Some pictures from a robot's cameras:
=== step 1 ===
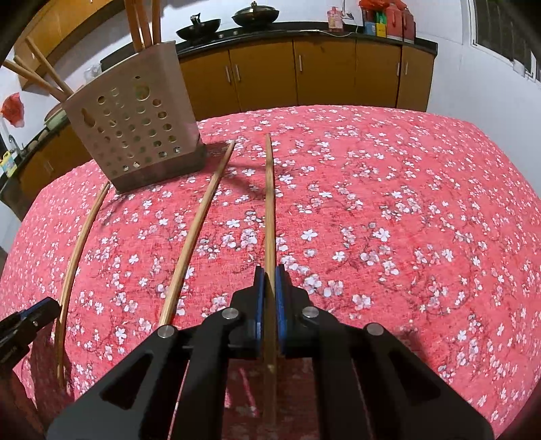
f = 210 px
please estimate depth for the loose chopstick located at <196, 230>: Roughly 159 millimetres
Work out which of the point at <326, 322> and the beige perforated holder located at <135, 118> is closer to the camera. The point at <326, 322>
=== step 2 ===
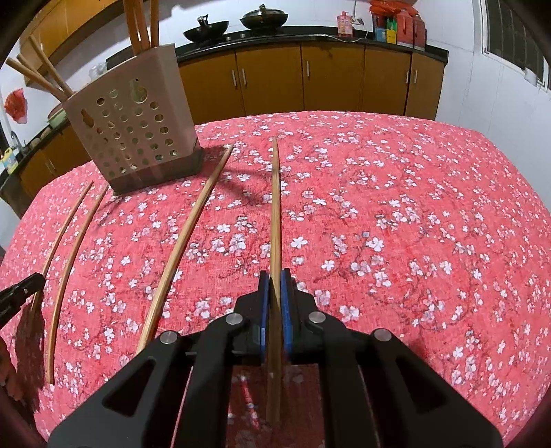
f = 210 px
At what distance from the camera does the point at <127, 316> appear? Roughly 116 millimetres
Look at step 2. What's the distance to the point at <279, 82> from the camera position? Roughly 1069 millimetres
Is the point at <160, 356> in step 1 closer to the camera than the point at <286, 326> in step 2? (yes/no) Yes
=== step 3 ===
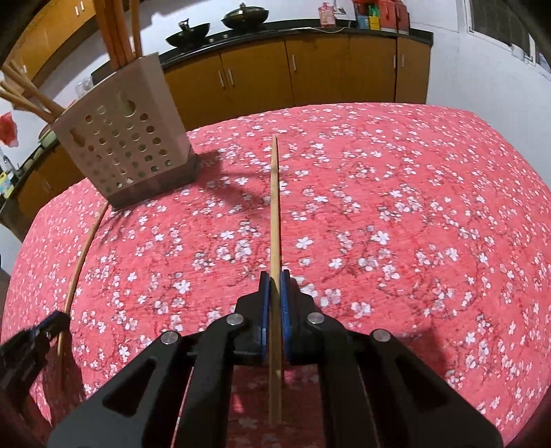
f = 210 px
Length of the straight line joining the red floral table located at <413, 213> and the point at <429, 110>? Roughly 300 millimetres
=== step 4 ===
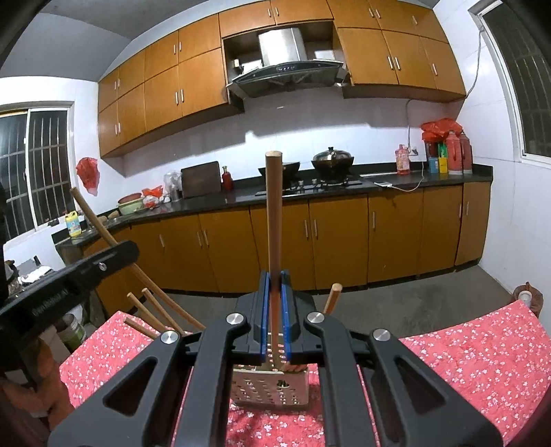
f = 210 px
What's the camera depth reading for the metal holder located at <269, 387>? Roughly 212 millimetres
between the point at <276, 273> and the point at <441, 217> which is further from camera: The point at <441, 217>
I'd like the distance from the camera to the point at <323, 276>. Roughly 1428 millimetres
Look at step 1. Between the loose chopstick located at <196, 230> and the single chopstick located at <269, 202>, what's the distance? Roughly 63 millimetres
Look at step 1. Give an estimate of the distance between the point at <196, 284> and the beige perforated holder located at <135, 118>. Roughly 163 millimetres
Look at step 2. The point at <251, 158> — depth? Roughly 223 millimetres
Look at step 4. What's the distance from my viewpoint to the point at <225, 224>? Roughly 1406 millimetres
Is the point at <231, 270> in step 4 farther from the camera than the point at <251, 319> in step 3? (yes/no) Yes
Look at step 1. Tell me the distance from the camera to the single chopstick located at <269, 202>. Roughly 168 millimetres
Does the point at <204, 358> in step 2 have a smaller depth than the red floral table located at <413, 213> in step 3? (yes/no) Yes
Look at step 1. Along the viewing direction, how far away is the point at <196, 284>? Roughly 131 millimetres
